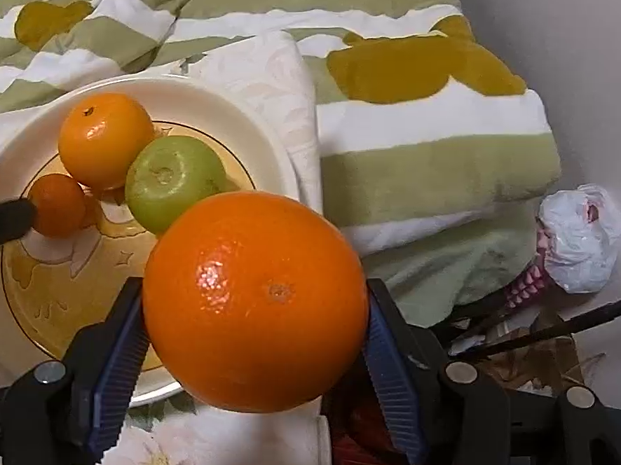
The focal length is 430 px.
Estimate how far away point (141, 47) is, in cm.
59.9
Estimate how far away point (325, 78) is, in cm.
46.3
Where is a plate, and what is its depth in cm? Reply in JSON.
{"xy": [272, 139], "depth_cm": 23.0}
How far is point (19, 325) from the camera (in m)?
0.206
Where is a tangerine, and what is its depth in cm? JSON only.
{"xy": [58, 205], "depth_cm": 21.7}
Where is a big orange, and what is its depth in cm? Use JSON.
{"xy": [254, 300], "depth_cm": 8.9}
